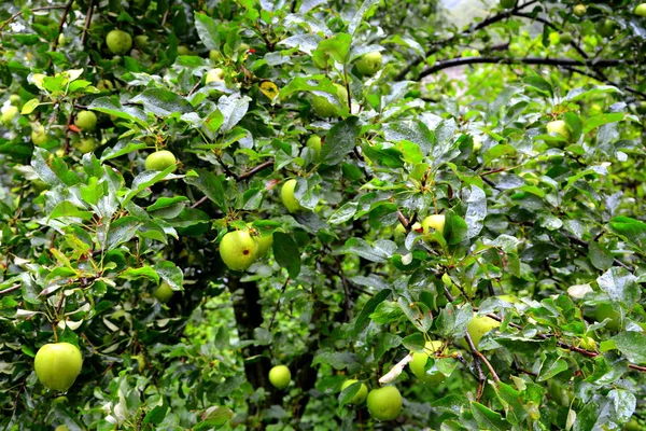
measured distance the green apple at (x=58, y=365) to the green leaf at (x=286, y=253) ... 0.38 metres
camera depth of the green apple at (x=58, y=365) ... 1.30 metres
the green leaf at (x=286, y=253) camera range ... 1.42 metres
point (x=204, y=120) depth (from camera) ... 1.28 metres
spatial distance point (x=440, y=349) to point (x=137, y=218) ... 0.43 metres
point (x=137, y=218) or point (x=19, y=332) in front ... point (x=137, y=218)
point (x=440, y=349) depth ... 1.18 metres
